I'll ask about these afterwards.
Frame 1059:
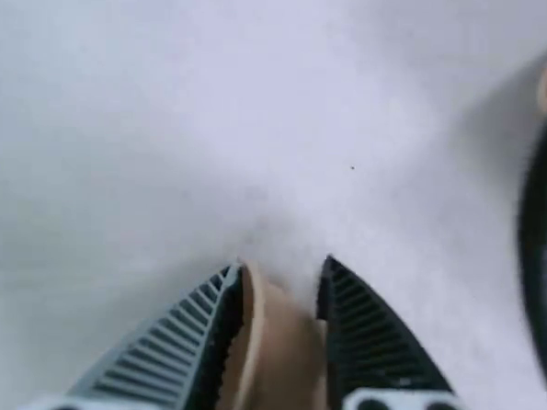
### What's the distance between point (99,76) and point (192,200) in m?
0.045 metres

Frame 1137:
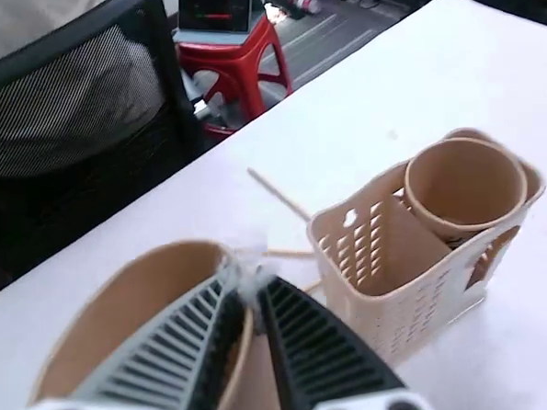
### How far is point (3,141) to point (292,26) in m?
1.853 metres

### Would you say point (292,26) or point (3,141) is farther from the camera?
Point (292,26)

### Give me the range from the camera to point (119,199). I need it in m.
0.794 metres

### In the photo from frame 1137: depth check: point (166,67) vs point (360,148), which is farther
Point (166,67)

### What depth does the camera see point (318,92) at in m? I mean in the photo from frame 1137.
0.600 metres

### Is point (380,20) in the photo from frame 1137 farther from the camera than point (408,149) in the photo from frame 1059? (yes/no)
Yes

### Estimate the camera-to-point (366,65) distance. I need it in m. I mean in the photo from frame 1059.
0.117 metres

